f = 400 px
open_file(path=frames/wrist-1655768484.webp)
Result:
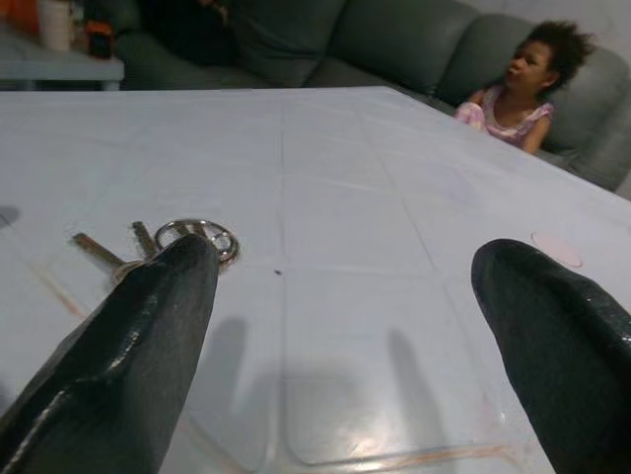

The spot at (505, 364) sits 0.090 m from the camera.
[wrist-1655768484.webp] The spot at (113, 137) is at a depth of 0.294 m.
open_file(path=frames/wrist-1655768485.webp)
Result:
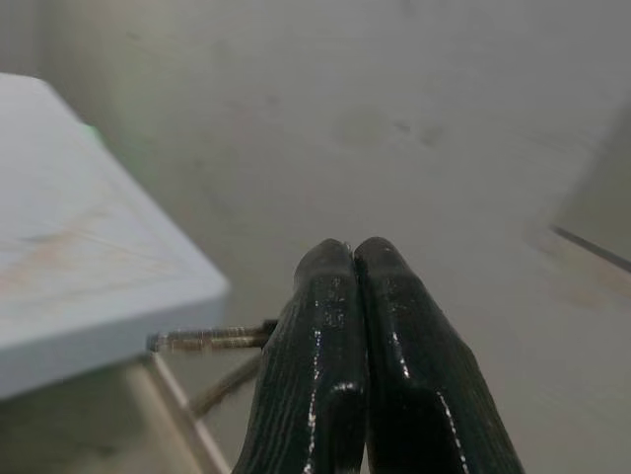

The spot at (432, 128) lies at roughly 0.448 m from the camera.
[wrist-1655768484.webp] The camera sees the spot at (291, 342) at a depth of 0.189 m.
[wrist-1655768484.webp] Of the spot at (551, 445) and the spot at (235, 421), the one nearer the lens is the spot at (551, 445).
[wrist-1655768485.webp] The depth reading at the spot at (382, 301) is 0.069 m.
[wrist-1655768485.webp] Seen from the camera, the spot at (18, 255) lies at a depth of 0.306 m.
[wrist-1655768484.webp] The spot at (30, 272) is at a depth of 0.175 m.
